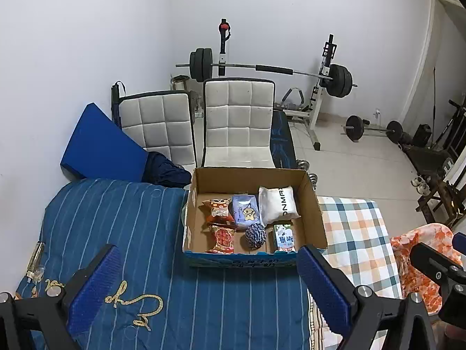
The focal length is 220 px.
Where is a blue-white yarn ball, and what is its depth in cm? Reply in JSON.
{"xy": [255, 235], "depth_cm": 51.8}
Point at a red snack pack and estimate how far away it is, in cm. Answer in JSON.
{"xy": [222, 234], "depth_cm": 53.8}
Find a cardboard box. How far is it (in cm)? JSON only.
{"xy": [210, 182], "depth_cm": 63.4}
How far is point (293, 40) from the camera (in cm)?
160.4
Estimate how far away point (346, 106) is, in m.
2.036
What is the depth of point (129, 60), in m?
1.021
